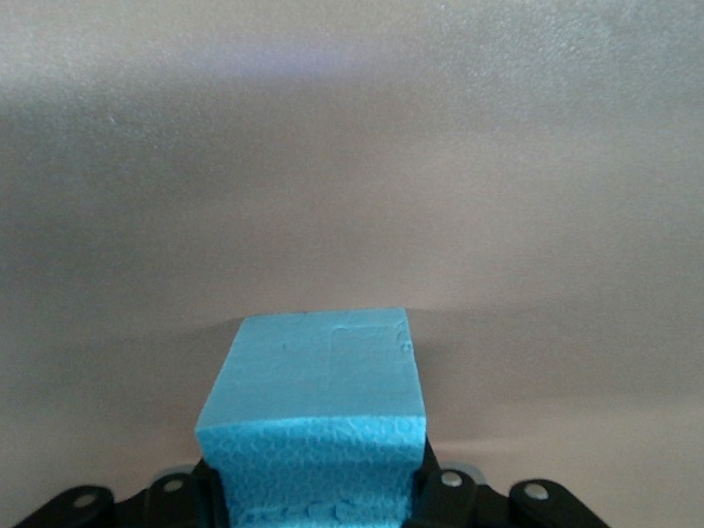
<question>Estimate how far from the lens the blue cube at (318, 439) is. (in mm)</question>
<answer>111</answer>
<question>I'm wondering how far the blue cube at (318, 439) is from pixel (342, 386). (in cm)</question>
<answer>1.6</answer>
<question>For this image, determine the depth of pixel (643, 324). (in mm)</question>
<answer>167</answer>
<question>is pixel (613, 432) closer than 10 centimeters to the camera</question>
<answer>no</answer>
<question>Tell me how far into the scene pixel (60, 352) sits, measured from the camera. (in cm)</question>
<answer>17.9</answer>
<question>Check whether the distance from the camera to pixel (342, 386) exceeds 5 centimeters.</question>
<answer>yes</answer>
